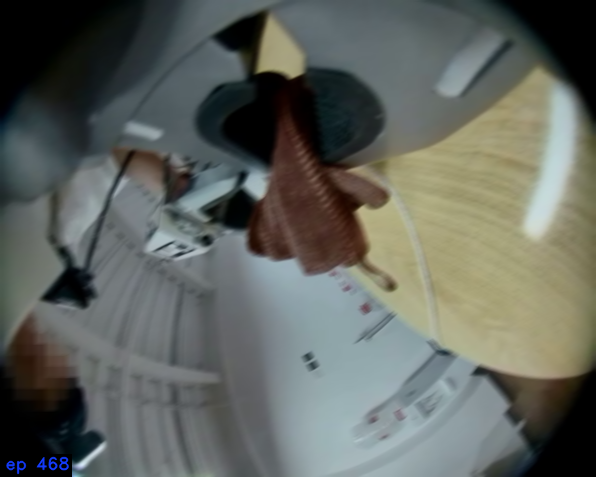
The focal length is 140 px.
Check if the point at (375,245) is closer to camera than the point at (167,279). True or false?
True.
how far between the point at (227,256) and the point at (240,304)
5.4 feet.
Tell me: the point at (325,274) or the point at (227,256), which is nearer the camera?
The point at (325,274).
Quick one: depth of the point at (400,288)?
0.6 feet.
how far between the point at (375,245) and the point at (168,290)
9.9 feet.
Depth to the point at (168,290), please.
6.2 feet.
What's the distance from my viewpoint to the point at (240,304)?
7.3 feet.
